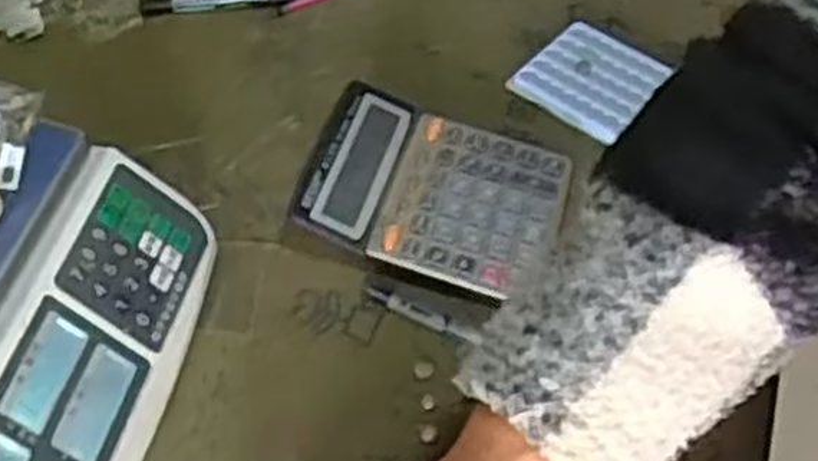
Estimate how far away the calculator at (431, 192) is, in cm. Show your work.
Endpoints: (312, 150), (556, 236)
Real span ≈ 17.5 cm
Span in the image = √((556 − 312)² + (236 − 150)²) = 259 px
Focal length ≈ 1080 px
Distance from the camera = focal length × real span / span in the image = 1080 × 17.5 / 259 = 73.0 cm
